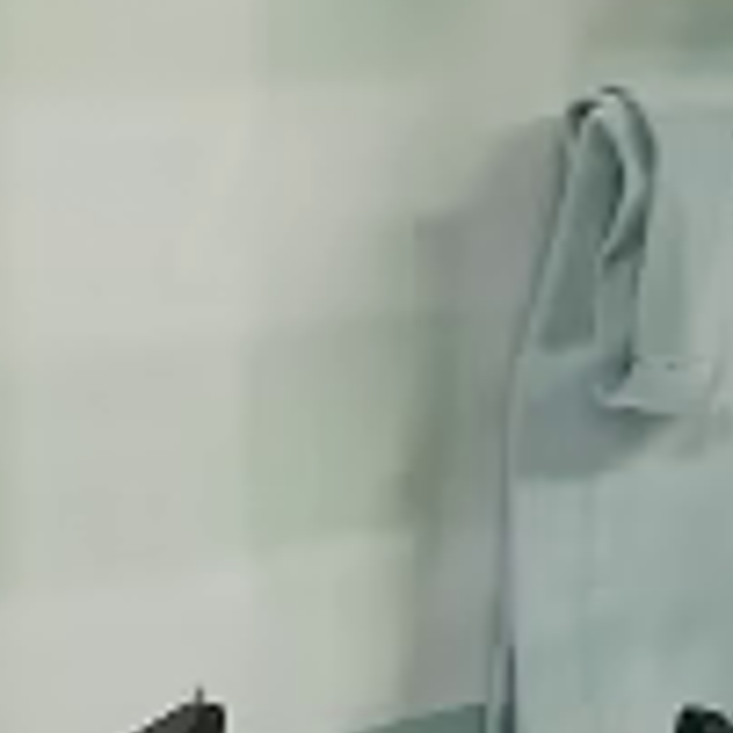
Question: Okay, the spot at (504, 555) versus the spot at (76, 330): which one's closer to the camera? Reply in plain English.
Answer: It's the spot at (76, 330).

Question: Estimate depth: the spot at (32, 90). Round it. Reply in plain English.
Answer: Somewhere near 26 cm.

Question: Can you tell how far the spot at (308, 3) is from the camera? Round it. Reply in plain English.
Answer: About 28 cm from the camera.

